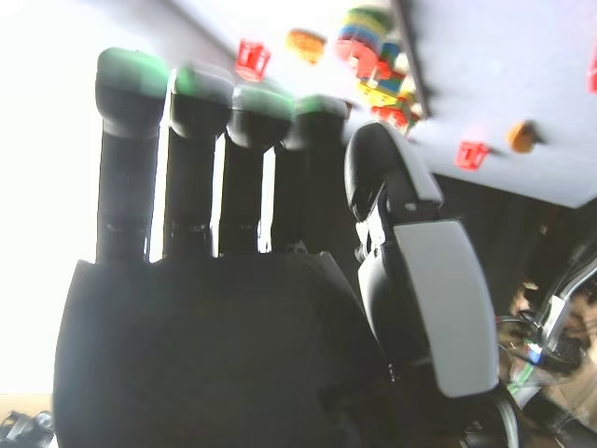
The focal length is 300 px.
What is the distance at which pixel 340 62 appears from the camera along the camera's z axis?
40.4 centimetres

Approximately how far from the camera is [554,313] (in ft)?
1.46

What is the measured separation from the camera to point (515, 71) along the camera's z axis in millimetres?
295

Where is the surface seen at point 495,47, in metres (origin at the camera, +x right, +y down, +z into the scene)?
(0.189, -0.187, 0.272)

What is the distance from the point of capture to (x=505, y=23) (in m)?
0.24

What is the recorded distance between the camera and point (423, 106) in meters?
0.45

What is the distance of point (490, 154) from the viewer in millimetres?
555

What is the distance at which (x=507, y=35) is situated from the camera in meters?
0.25

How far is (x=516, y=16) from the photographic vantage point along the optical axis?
0.23 m

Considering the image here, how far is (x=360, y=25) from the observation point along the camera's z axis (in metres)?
0.28
